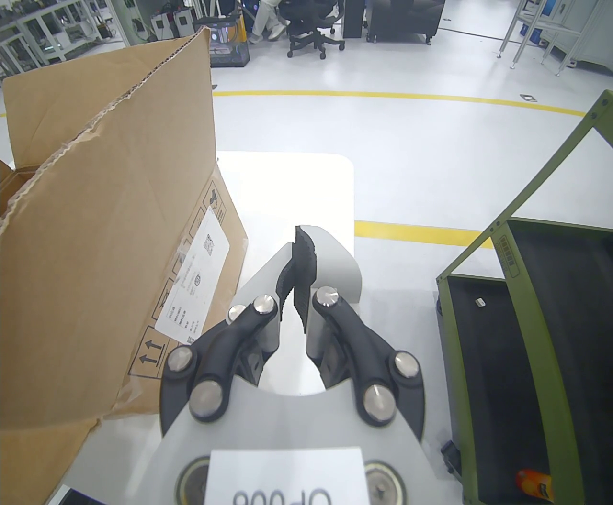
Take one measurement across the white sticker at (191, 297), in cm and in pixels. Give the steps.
Physical size: about 12.8 cm
Edges: (173, 338), (222, 229)
Size in pixels = sqrt((222 - 173)^2 + (338 - 229)^2) = 120 px
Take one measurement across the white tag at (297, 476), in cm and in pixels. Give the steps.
Physical size: about 3.3 cm
Edges: (207, 476), (365, 476)
Size in pixels = 365 - 207 = 158 px
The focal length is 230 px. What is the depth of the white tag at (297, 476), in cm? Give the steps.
Distance from the camera = focal length * physical size / size in pixels = 230 * 3.3 / 158 = 4.8 cm
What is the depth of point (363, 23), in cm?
271.3
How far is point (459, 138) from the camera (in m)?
1.497
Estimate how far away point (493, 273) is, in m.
0.954
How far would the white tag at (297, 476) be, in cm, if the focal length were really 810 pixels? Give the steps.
Distance from the camera = focal length * physical size / size in pixels = 810 * 3.3 / 158 = 16.9 cm
